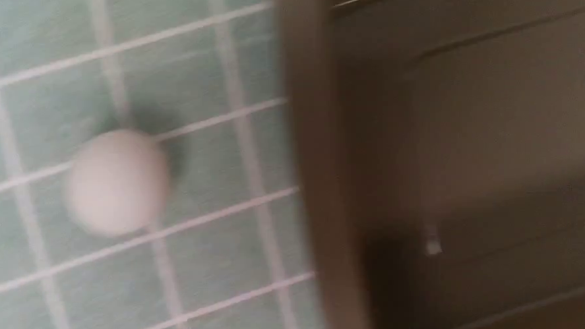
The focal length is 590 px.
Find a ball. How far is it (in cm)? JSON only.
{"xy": [116, 181], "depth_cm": 23.0}
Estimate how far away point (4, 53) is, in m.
0.247
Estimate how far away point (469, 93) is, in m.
0.275
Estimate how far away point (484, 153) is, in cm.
28.1
